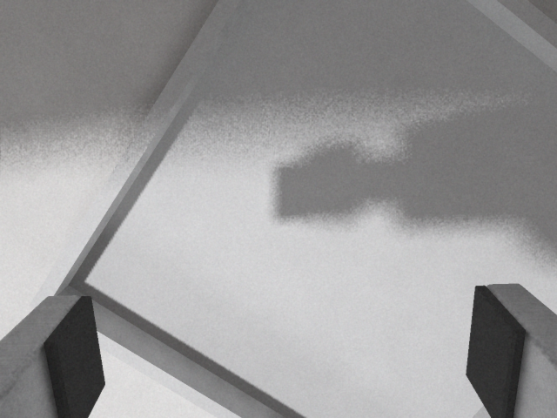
[request] aligned with the spot at pixel (283, 334) within 0.033 m?
[reply] no
[request] Which way should I jog the tool to line it up with the tray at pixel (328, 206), left or right?
[reply] right
[request] Forward gap along the gripper's pointing direction between gripper tips and the spot at pixel (283, 334)?
[reply] 0.090 m
[request] Am I supposed to move up or down in my camera frame to point at the spot at pixel (110, 115)?
[reply] up
[request] The spot at pixel (105, 68) sideways from the fingers: how far?
[reply] 0.065 m left
[request] How far forward must the end effector still travel before its fingertips come level with the tray?
[reply] 0.094 m
[request] 0.06 m forward along the gripper axis — would that still leave it short of the spot at pixel (110, 115)?
[reply] yes
